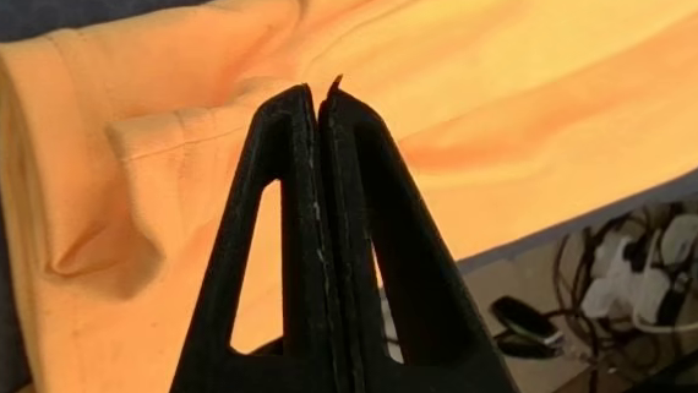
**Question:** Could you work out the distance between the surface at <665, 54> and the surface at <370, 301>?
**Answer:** 310 mm

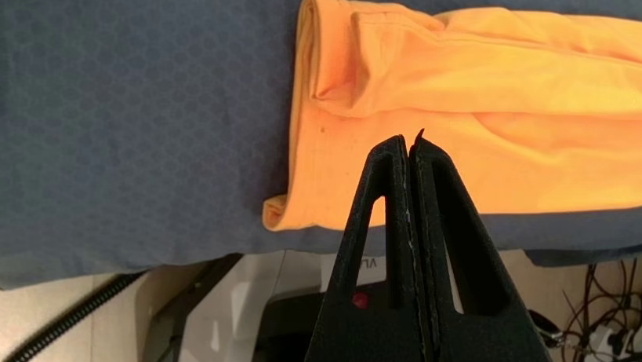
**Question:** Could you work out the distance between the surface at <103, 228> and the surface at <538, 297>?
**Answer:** 1010 mm

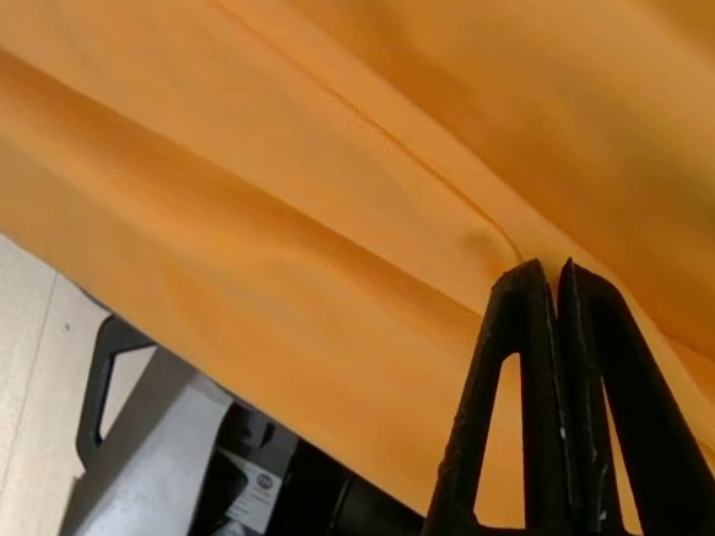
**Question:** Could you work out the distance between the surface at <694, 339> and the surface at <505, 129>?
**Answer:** 52 mm

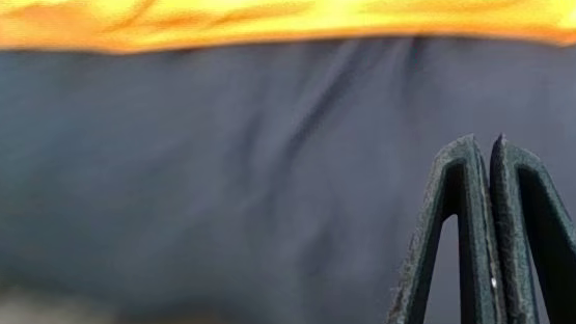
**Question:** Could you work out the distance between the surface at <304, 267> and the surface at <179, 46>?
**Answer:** 122 mm

